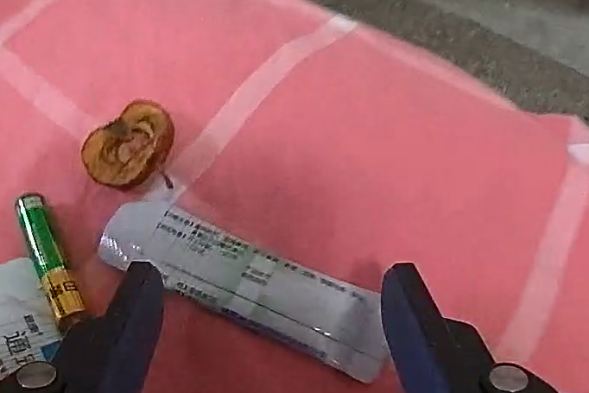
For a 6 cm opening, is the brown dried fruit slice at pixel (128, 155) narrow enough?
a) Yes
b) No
a)
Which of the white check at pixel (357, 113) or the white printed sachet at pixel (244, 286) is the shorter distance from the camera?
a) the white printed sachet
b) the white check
a)
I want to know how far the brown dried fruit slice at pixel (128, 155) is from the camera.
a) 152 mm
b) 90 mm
a)
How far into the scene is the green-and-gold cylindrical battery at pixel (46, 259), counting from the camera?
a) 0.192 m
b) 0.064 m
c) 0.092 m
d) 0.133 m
d)
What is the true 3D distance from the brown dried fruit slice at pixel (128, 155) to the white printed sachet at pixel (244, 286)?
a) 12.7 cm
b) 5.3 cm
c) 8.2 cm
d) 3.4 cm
b)
